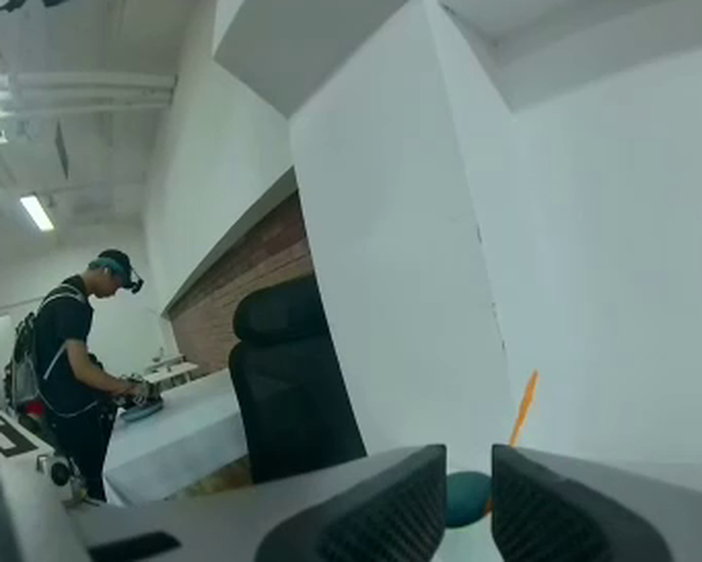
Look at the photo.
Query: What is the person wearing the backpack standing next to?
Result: A white-covered table
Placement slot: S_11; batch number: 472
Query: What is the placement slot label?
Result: S_11
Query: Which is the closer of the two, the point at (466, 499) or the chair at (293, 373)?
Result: the point at (466, 499)
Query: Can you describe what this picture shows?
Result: A tilted view past two dark gripper fingers shows a white-walled room with a black chair and a person in a cap and backpack standing at a table.
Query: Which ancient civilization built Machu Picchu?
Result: The Inca
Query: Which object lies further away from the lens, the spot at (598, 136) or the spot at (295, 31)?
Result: the spot at (295, 31)
